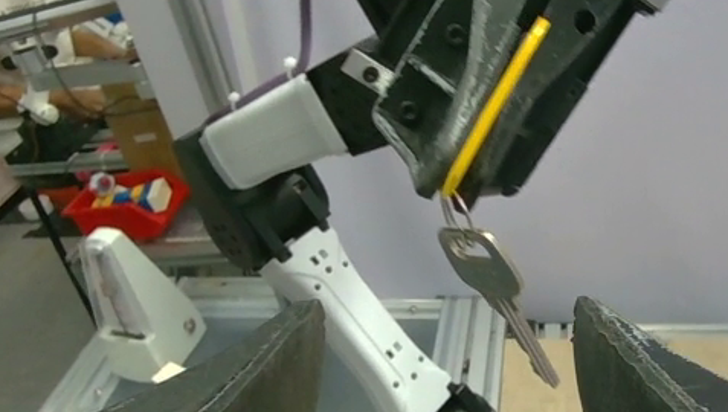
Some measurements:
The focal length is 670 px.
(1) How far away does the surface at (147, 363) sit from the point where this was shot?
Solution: I'd estimate 34.8 inches.
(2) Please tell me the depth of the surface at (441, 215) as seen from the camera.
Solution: It's about 33.3 inches away.
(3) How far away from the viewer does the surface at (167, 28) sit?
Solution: Somewhere near 29.7 inches.
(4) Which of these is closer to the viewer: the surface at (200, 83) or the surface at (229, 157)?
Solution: Going with the surface at (229, 157).
